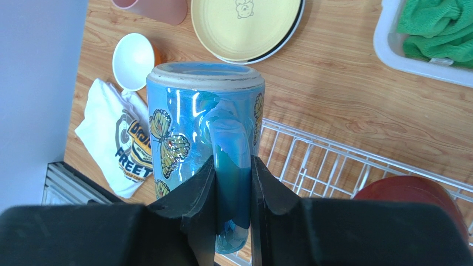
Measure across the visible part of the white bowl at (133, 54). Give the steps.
Actual span: about 11.7 cm
Edges: (120, 86), (144, 36)
Span in pixels = sqrt((144 - 120)^2 + (86 - 36)^2) = 55 px
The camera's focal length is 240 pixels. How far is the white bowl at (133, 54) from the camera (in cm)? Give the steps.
Depth = focal length * actual span / span in pixels = 240 * 11.7 / 55 = 51.1 cm
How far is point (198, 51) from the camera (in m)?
0.484
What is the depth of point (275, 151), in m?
0.432
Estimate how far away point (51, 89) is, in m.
0.669
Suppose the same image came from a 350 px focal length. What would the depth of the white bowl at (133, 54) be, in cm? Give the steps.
Depth = focal length * actual span / span in pixels = 350 * 11.7 / 55 = 74.5 cm
